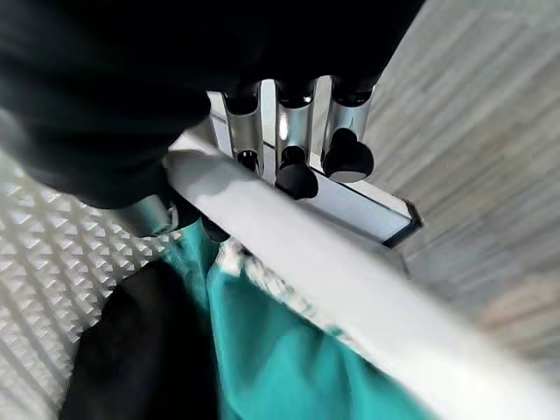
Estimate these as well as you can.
Question: Give me the depth of the spot at pixel column 61, row 325. Don't use digits.
Answer: Seven inches

Question: For this image, determine the depth of the spot at pixel column 58, row 283. Don't use digits.
Answer: Seven inches

Question: From the camera, how far is the spot at pixel column 532, row 187? Don't use digits.
Answer: Twenty-seven inches

Question: Estimate the camera's range to the spot at pixel column 238, row 211. Don't use digits.
Answer: Three inches

